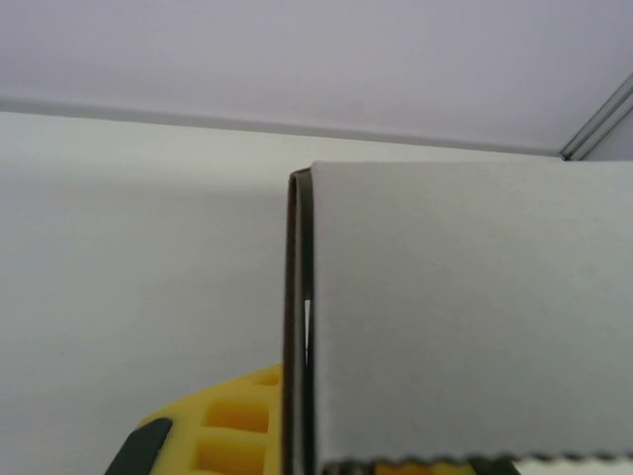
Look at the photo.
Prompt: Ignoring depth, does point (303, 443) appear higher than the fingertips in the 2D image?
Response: no

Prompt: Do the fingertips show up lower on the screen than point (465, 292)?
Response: yes

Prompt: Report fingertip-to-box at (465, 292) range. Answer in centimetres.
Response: 4.4 cm

